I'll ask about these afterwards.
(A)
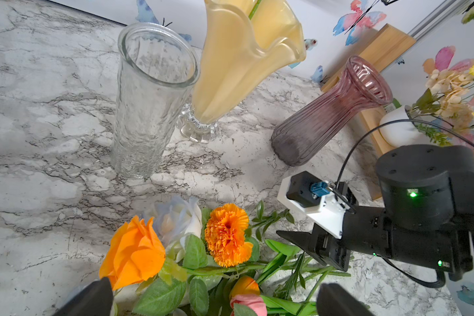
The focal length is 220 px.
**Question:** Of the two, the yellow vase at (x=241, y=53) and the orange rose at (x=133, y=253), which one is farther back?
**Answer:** The yellow vase.

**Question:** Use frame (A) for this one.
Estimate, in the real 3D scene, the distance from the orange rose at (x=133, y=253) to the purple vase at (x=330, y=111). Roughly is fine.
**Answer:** Roughly 37 cm.

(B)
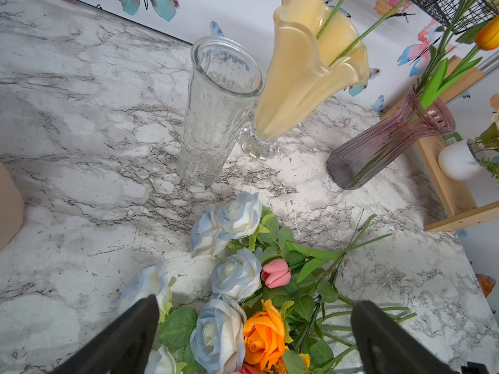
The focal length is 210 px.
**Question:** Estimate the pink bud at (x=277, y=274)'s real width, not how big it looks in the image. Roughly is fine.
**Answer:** Roughly 4 cm.

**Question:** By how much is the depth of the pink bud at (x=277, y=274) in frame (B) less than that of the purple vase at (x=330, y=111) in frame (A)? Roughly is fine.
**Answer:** 11 cm.

